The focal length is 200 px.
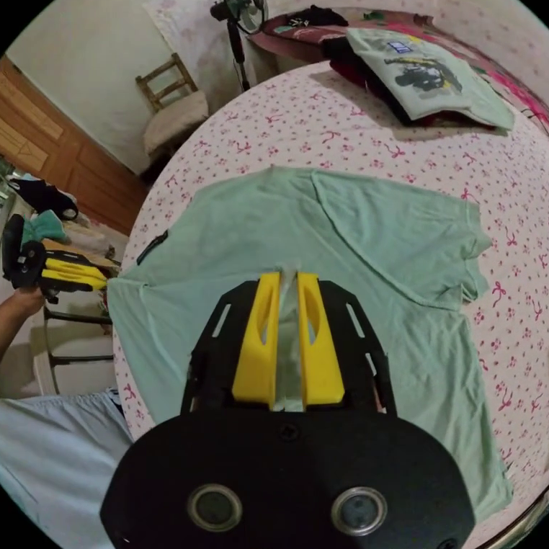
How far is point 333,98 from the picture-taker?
1.054ft

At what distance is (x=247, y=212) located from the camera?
283 millimetres

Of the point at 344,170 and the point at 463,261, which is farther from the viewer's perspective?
the point at 344,170

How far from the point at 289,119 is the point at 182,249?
313mm

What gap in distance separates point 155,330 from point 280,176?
297mm

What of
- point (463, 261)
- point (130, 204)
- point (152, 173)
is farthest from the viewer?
point (152, 173)

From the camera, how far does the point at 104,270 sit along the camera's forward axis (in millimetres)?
649

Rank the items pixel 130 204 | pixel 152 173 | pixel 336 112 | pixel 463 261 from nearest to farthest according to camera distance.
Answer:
pixel 463 261 → pixel 336 112 → pixel 130 204 → pixel 152 173

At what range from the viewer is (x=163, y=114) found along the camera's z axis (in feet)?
3.548

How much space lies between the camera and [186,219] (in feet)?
1.028

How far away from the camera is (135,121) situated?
1.171 m

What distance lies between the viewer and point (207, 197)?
31.2 cm

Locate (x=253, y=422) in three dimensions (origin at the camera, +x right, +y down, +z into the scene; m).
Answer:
(-0.006, 0.040, 0.046)

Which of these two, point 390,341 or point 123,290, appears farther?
point 123,290

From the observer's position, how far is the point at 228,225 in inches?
11.23

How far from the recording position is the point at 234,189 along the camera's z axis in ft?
0.988

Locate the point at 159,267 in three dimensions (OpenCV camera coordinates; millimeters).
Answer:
(-188, -11, 301)

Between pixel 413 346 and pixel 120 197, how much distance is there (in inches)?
72.52

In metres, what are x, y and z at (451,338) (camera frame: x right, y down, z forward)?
(0.209, 0.076, 0.175)

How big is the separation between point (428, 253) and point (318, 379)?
235 millimetres

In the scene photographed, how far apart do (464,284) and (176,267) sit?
0.403m

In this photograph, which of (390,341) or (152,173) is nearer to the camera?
(390,341)

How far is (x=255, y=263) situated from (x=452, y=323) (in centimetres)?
26.0
